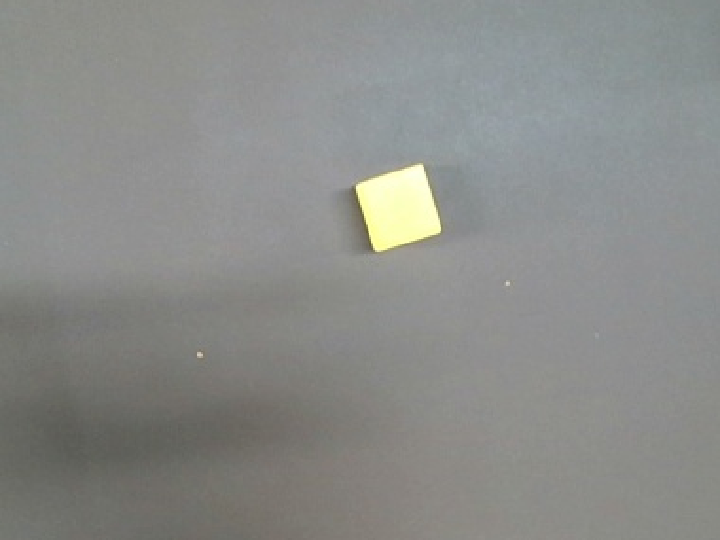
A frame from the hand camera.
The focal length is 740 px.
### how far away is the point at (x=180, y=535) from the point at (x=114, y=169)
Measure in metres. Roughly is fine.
0.30

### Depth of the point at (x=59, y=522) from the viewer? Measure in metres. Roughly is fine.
0.59

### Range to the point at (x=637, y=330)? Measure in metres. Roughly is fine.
0.57

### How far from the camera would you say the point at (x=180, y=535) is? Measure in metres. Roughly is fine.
0.59

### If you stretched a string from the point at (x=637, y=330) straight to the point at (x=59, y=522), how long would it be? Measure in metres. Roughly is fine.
0.49

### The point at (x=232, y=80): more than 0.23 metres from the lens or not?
yes

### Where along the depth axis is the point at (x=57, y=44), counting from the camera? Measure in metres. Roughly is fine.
0.55

